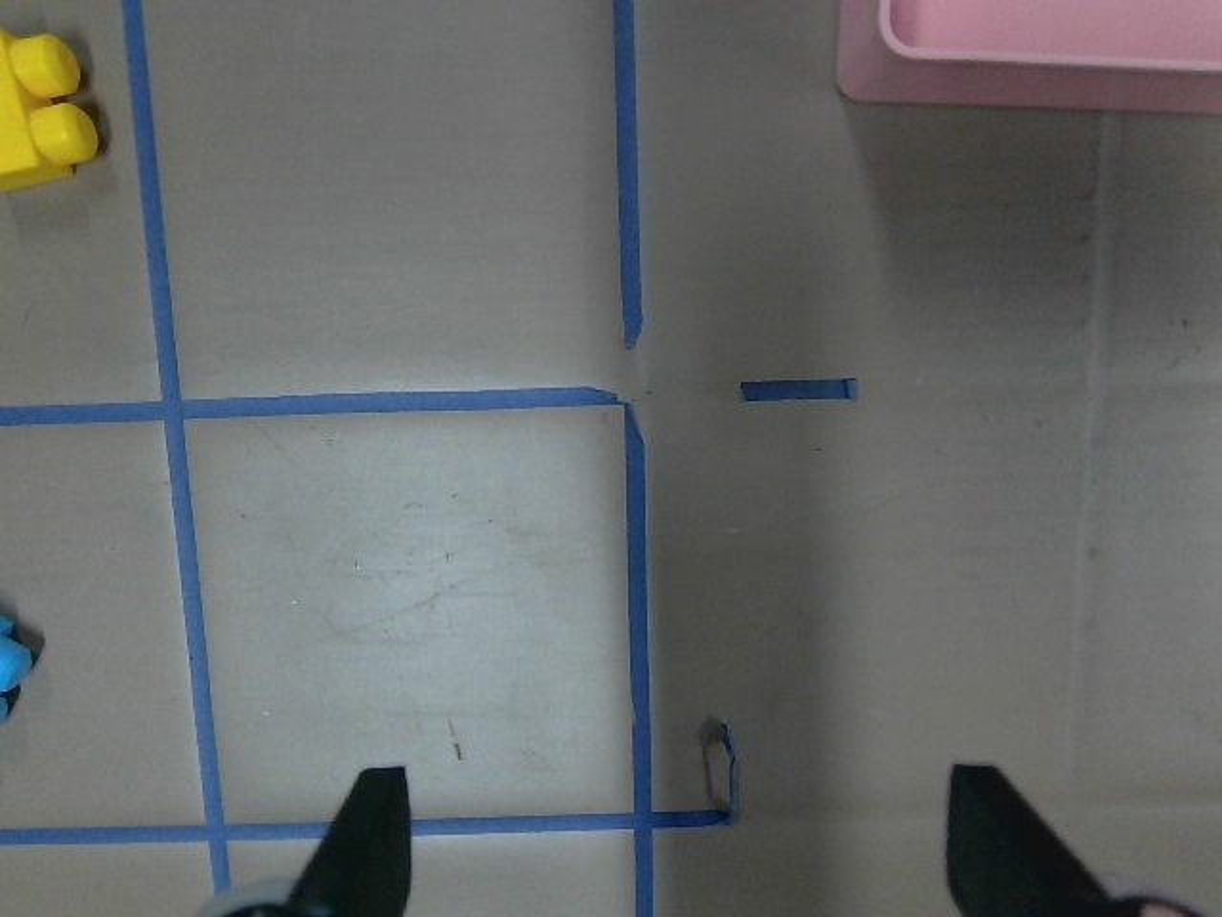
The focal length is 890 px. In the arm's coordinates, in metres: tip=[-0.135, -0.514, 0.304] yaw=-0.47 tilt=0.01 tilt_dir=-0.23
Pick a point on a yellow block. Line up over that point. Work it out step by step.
Yellow block: at (39, 107)
Where the gripper would land: (635, 506)
Gap right in the image ~ -0.279 m
Gap up in the image ~ 0.201 m
Image right, in the arm's axes = (cos(yaw), sin(yaw)) = (cos(-0.47), sin(-0.47)) = (0.892, -0.453)
Image up, in the arm's axes = (-sin(yaw), cos(yaw)) = (0.453, 0.892)
Move = gap right * image right + gap up * image up = -0.279 * (0.892, -0.453) + 0.201 * (0.453, 0.892) = (-0.158, 0.306) m
New position = tip + move = (-0.135, -0.514) + (-0.158, 0.306) = (-0.293, -0.208) m
Distance to move = sqrt((-0.158)**2 + 0.306**2) = 0.344 m
Lined up before the move (within 0.02 m)? 0.344 >= 0.02, so no
